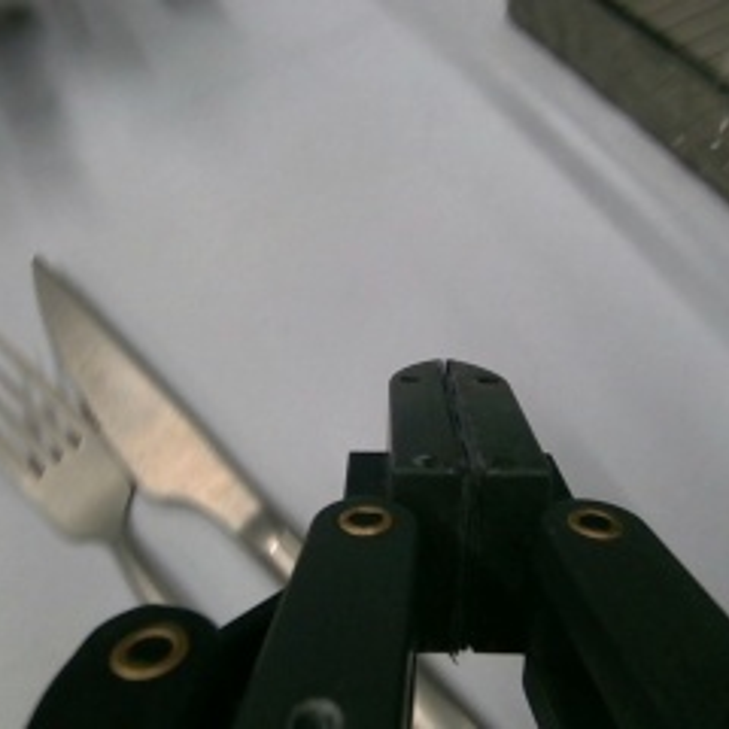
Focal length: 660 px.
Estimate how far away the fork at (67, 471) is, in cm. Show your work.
Real span ~ 2.3 cm
Edge pixels: (34, 500), (104, 441)
Apparent span = sqrt((104 - 34)**2 + (500 - 441)**2) = 92 px
Depth = focal length * real span / apparent span = 660 * 2.3 / 92 = 16.5 cm
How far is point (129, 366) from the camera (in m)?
0.19
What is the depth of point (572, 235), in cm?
19.0
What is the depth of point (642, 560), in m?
0.06
